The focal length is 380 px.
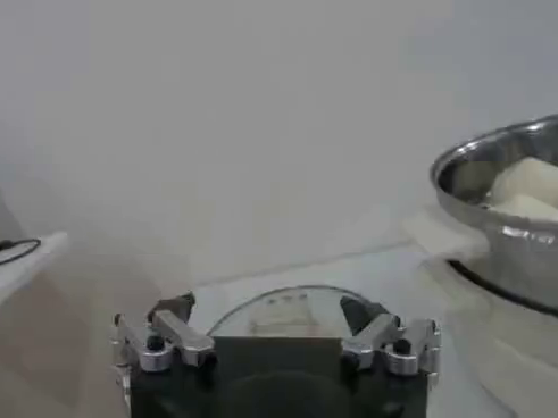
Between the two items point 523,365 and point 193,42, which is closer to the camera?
point 523,365

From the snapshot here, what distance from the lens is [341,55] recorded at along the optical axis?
0.602m

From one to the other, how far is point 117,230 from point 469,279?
0.644 meters

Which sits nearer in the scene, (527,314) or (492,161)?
(527,314)

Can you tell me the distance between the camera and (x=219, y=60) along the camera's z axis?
61.7 cm

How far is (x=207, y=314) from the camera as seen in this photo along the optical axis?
0.674m

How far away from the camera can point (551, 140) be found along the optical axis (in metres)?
0.448

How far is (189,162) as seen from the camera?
2.249 ft

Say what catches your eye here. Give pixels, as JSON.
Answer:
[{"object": "round shiny stainless-steel steamer", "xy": [536, 215]}]

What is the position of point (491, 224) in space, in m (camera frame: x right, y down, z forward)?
(0.159, 0.012, 0.294)

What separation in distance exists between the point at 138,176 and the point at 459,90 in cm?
57.4

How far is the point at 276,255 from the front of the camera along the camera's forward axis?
74.3cm

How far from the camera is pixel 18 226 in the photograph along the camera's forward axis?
761 mm

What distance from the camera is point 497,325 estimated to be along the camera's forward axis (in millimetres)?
338

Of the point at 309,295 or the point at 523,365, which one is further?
the point at 309,295

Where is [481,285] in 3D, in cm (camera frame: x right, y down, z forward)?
(17.1, 6.5, 33.1)

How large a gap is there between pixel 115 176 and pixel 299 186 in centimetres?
35.5

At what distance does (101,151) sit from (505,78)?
0.691 m
